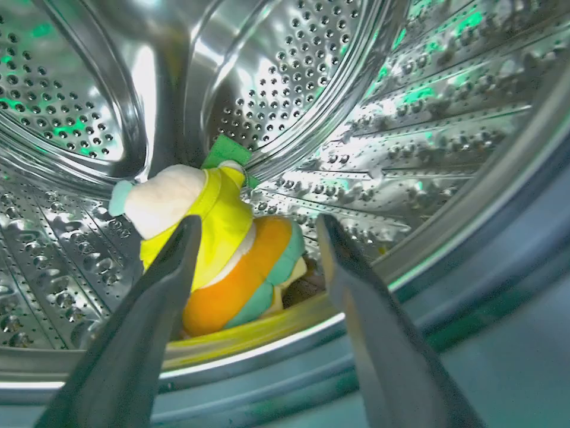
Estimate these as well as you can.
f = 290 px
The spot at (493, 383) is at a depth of 0.100 m.
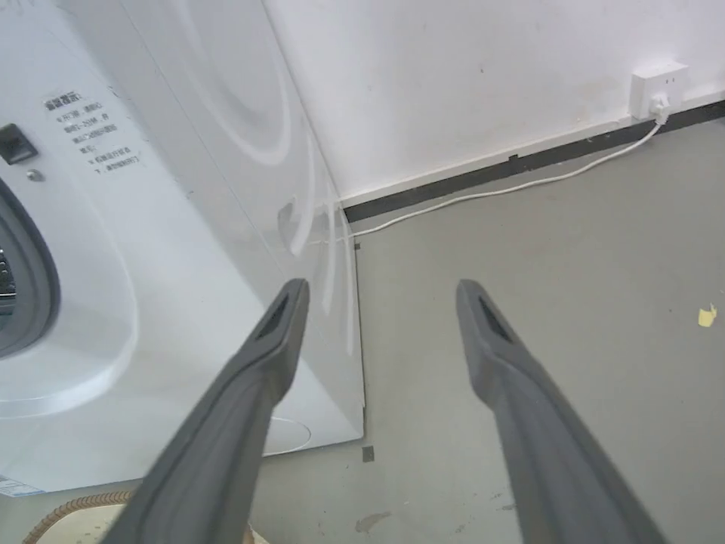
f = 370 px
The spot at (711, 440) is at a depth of 0.400 m.
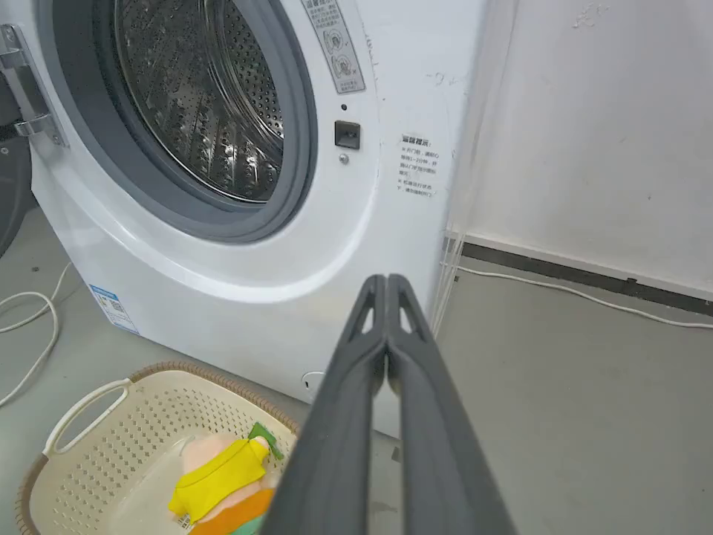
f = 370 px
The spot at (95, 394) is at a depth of 0.469 m.
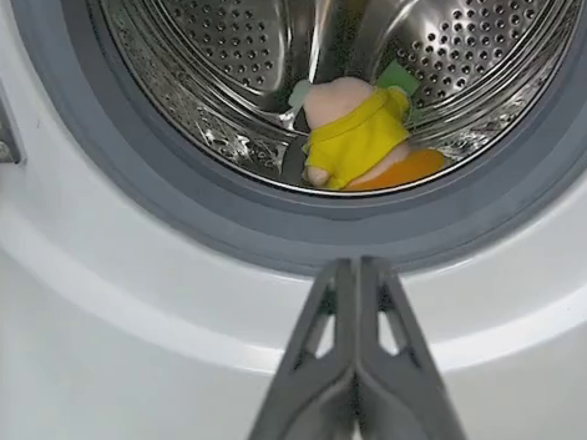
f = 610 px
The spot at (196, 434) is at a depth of 0.495 m.
